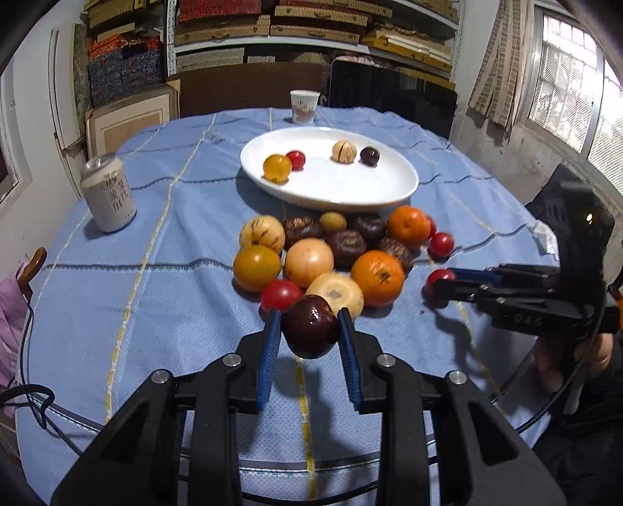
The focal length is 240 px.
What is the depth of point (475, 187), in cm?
38.7
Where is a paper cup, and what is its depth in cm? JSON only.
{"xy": [303, 99], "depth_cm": 48.2}
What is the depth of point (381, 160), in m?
0.377
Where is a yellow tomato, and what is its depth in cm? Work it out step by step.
Pixel: (256, 264)
Edges: (236, 282), (273, 251)
Apparent span = sqrt((273 - 236)^2 + (282 - 251)^2) = 48 px
Physical span ≈ 3.8 cm
Depth = focal length * physical span / apparent span = 240 * 3.8 / 48 = 19.0 cm
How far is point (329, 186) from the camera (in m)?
0.310
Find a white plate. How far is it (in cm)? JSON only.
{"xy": [327, 185], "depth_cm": 31.3}
